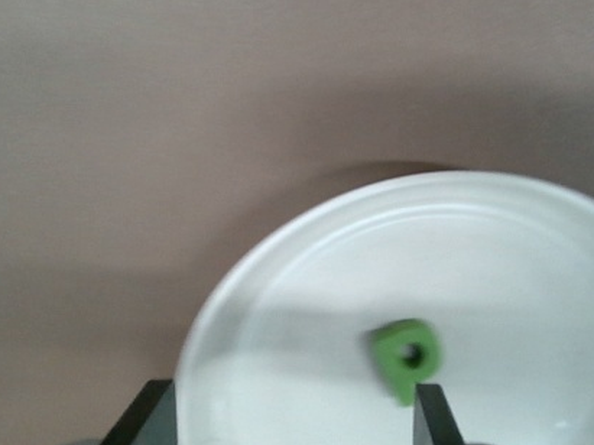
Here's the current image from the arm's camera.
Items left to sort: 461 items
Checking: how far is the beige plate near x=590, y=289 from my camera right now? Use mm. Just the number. 200
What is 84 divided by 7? It is 12
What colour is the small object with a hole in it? The small object with a hole in it is green.
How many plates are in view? One plate
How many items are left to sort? There are 461 items left to sort.
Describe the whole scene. A round white plate sits on a plain brownish surface and is partly cut off by the edge of the photo. A small green piece with a round hole rests on it. Two dark gripper fingertips show at the bottom edge.
